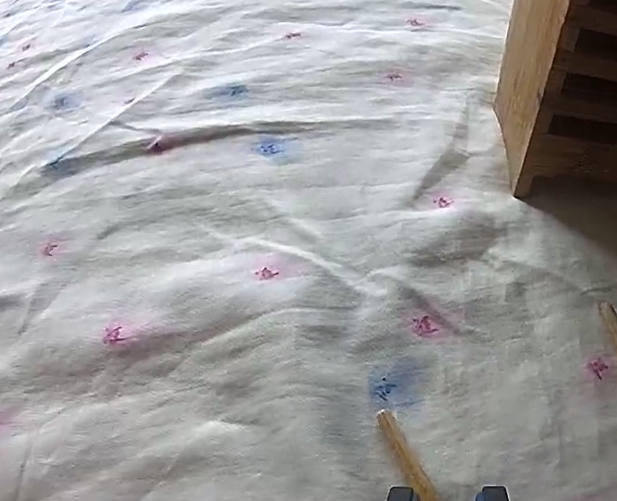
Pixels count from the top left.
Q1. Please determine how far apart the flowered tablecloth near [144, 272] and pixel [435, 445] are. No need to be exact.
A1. About 10 centimeters

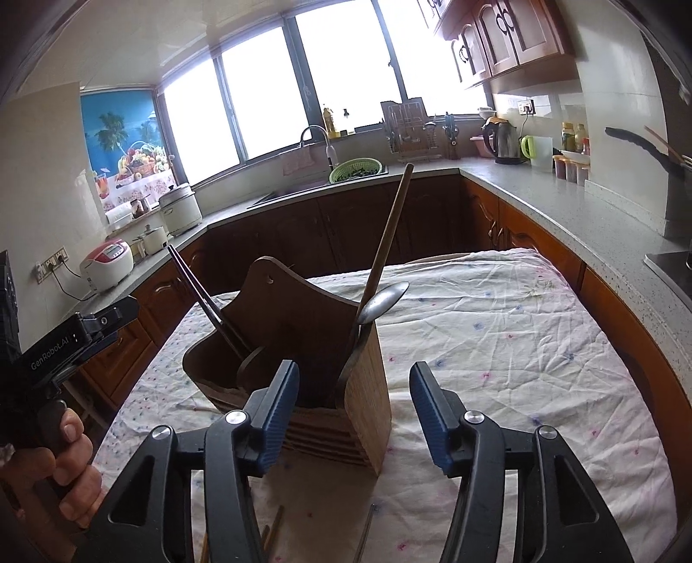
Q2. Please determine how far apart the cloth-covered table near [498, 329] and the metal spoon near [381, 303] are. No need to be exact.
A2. About 24 centimeters

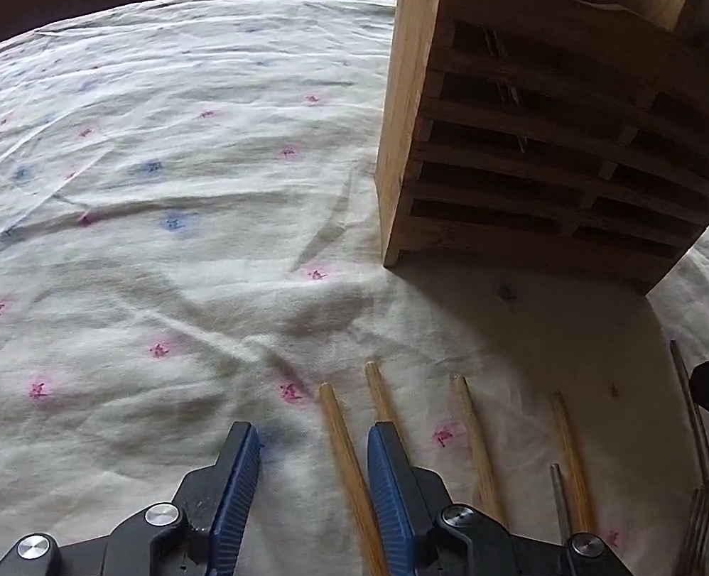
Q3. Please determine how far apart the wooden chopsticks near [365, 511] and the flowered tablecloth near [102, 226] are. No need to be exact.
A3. About 15 centimeters

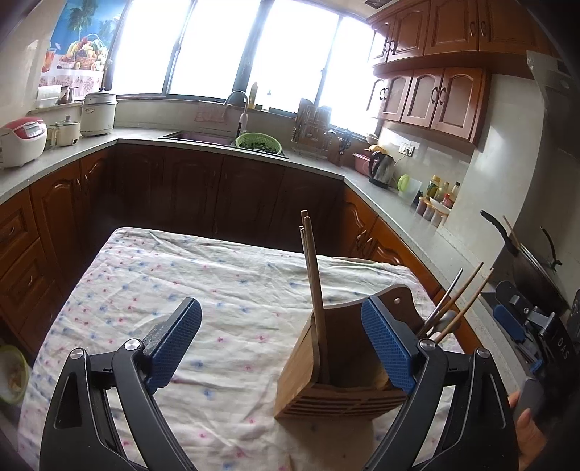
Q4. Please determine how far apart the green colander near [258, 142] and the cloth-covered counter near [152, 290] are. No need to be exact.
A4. About 135 centimeters

